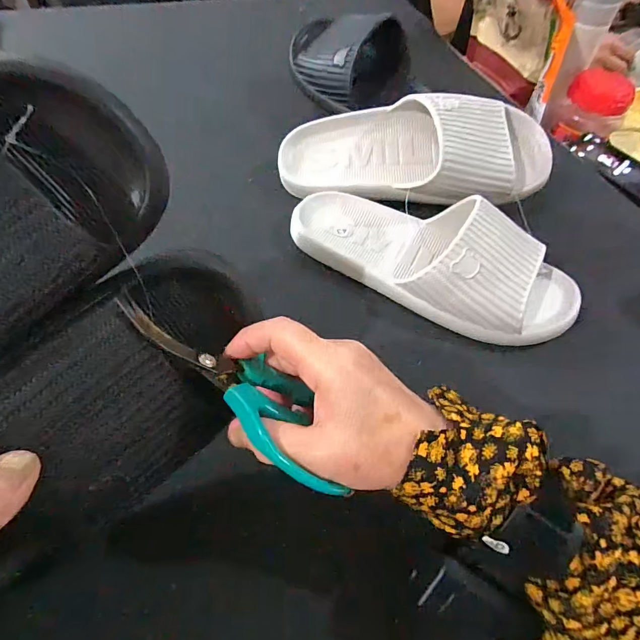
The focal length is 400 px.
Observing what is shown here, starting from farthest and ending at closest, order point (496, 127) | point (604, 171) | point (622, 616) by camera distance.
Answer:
1. point (604, 171)
2. point (496, 127)
3. point (622, 616)

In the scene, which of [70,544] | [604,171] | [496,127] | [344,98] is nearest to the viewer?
[70,544]

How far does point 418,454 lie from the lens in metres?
0.20

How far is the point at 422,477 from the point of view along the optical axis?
19.4cm

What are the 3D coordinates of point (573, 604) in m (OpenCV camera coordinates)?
(0.119, 0.134, 0.191)

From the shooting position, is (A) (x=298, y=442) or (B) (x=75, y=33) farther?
(B) (x=75, y=33)

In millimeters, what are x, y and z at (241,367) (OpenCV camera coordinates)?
(-44, 27, 227)

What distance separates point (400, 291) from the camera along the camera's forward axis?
1.169 ft

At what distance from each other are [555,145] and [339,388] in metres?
0.56

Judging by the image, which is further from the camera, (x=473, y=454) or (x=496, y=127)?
(x=496, y=127)

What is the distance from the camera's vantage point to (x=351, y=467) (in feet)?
0.65

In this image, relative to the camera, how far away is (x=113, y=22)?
614mm

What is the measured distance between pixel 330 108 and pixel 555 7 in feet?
1.06

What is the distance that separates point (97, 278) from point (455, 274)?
0.840 ft

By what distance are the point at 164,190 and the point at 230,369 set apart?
0.10 meters

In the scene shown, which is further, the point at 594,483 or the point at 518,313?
the point at 518,313

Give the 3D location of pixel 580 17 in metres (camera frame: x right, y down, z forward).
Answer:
(0.370, -0.429, 0.574)

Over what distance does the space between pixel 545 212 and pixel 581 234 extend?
2.50 inches

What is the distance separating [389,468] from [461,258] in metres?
0.20

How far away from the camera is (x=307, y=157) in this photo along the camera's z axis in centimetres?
42.7

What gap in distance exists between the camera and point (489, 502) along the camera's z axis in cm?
19.3

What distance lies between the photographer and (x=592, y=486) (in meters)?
0.23

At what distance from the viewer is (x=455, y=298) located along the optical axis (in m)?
0.34
